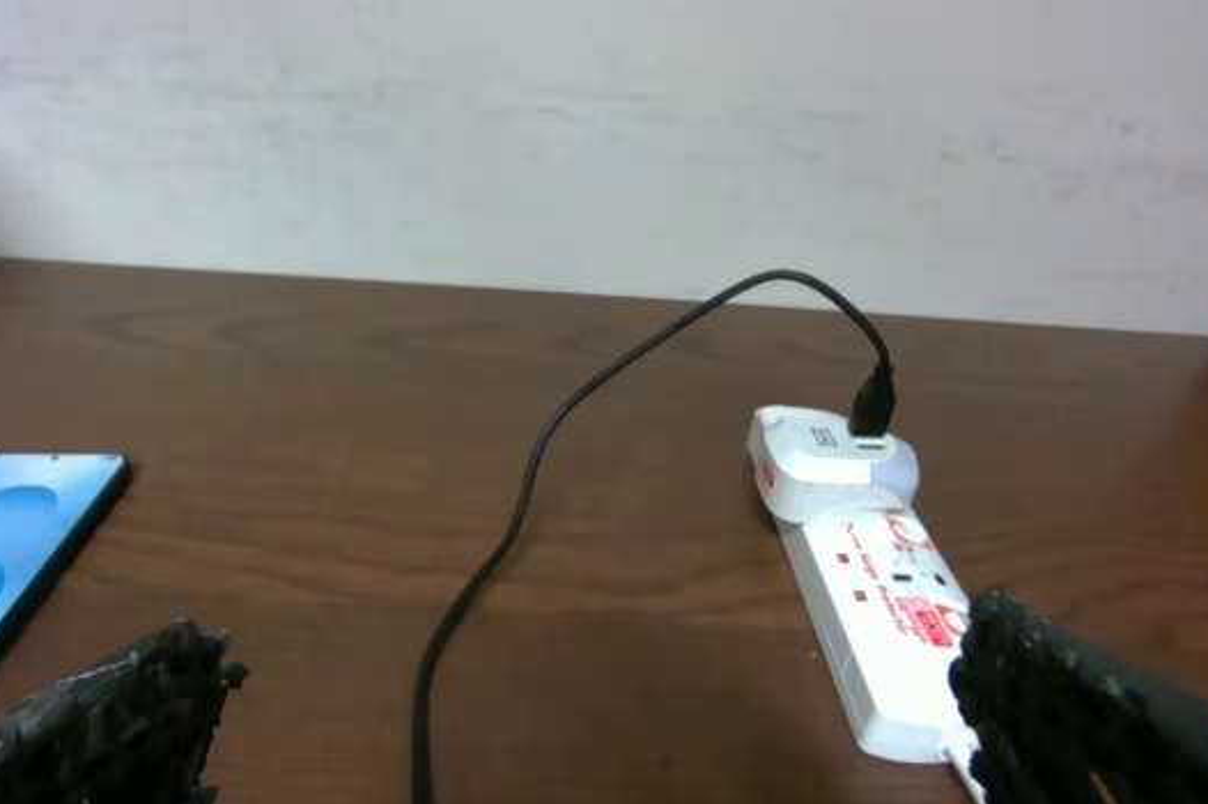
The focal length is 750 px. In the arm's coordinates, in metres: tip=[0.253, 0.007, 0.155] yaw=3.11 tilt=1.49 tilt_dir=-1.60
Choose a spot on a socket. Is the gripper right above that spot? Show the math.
Socket: at (876, 573)
Where the gripper would land: below the image
Error right in the image ≈ 0.136 m
Error up in the image ≈ 0.175 m
Image right, in the arm's axes = (cos(yaw), sin(yaw)) = (cos(3.11), sin(3.11)) = (-1.000, 0.032)
Image up, in the arm's axes = (-sin(yaw), cos(yaw)) = (-0.032, -1.000)
Move = error right × image right + error up × image up = 0.136 × (-1.000, 0.032) + 0.175 × (-0.032, -1.000) = (-0.142, -0.171) m
New position = tip + move = (0.253, 0.007) + (-0.142, -0.171) = (0.111, -0.164) m
Distance to move = √((-0.142)² + (-0.171)²) = 0.222 m
Lined up (within 0.02 m)? 0.222 ≥ 0.02, so no
